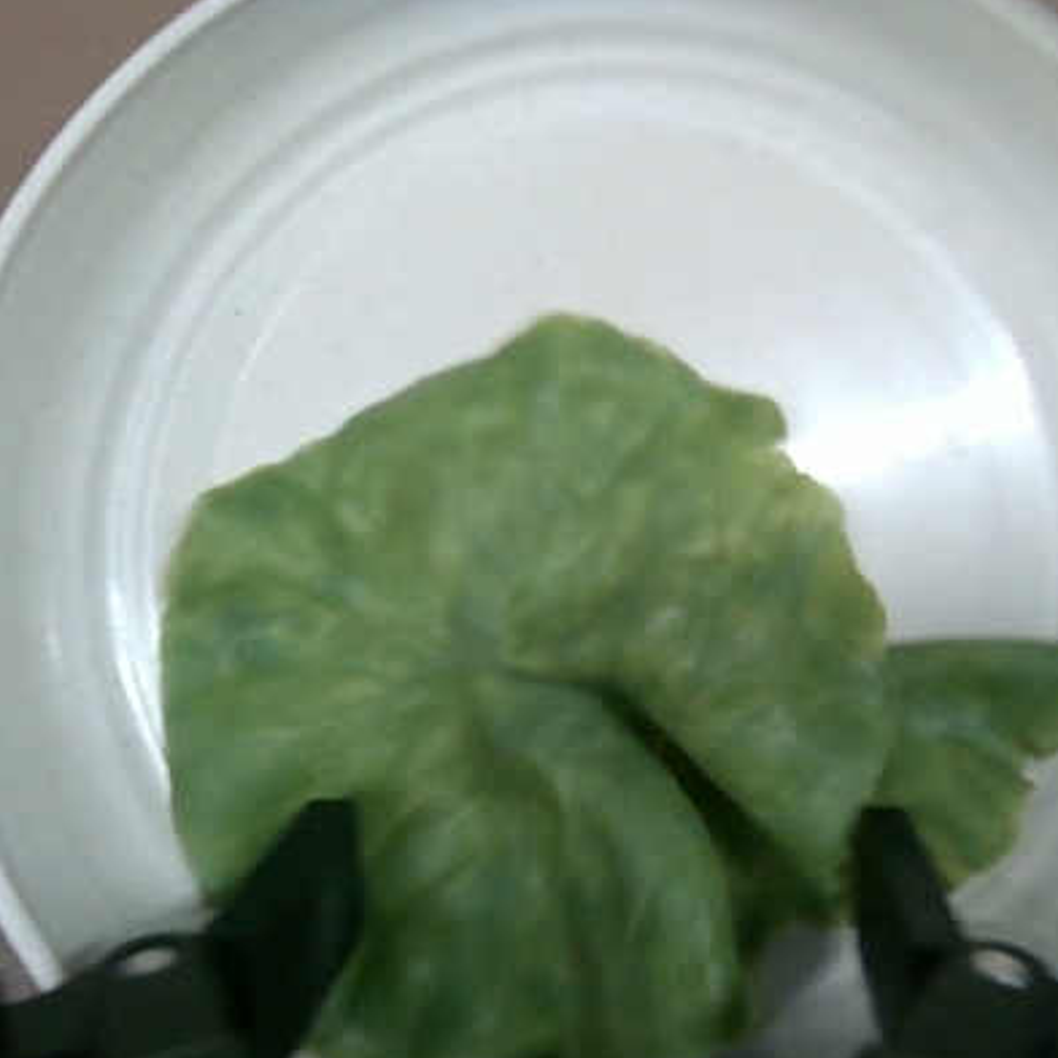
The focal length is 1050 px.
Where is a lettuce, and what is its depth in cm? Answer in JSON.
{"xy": [549, 614], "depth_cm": 15.1}
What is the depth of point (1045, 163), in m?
0.188
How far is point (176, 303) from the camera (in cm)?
16.2
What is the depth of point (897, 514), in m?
0.175
